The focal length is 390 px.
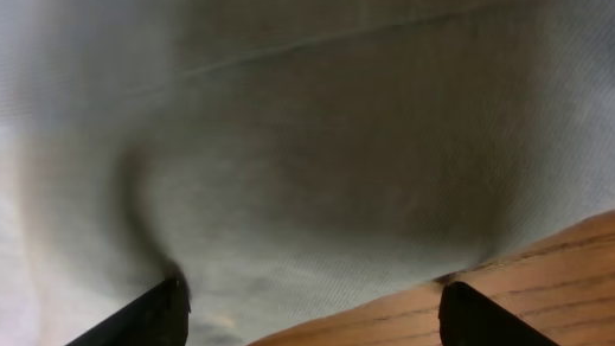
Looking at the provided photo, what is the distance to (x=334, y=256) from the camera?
0.090 meters

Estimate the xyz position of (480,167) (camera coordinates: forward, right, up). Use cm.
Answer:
(7.7, 3.5, 0.1)

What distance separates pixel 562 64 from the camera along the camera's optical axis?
2.61 inches

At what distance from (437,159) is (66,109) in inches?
3.19

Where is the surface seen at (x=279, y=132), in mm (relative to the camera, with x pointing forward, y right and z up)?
(81, -6, 9)

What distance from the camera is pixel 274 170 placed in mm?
85

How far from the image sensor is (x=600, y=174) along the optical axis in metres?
0.075

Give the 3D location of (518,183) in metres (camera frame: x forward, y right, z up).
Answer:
(0.078, 0.043, -0.002)

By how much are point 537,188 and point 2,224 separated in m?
0.135

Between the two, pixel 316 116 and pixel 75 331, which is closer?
pixel 316 116

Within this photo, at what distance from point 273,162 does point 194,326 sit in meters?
0.059

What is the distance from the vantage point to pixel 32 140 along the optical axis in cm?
9.1

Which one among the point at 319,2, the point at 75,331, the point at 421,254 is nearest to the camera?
the point at 319,2

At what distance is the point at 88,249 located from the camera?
0.339 ft

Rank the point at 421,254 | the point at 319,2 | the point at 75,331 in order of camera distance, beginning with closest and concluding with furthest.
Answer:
the point at 319,2 < the point at 421,254 < the point at 75,331

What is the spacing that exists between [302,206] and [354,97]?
0.028 meters

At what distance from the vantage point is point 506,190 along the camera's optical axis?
0.079m

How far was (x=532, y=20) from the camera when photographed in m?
0.064

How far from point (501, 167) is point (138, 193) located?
0.082 metres

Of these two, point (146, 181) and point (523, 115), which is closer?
point (523, 115)

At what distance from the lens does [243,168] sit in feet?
0.282

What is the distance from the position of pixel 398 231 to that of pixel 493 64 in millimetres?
39

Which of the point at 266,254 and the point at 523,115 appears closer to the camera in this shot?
the point at 523,115
